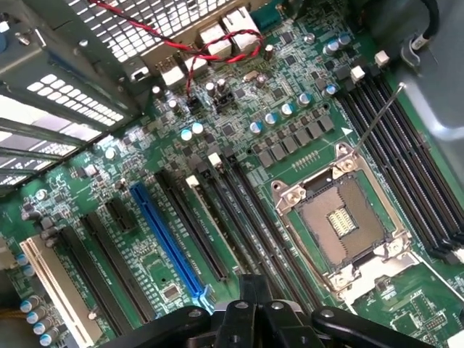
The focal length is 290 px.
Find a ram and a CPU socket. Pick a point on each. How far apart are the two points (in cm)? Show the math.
Ram: pixel (217, 229), depth ≈ 20.7 cm
CPU socket: pixel (340, 221), depth ≈ 21.1 cm
Gap across the image ≈ 9.1 cm
Depth gap = 21.1 - 20.7 = 0.4 cm
Straight-line distance = √(gap across the image² + depth gap²) = √(9.1² + 0.4²) = 9.1 cm
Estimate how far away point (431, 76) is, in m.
0.190
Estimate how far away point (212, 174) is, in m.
0.200
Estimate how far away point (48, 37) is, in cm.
10.9
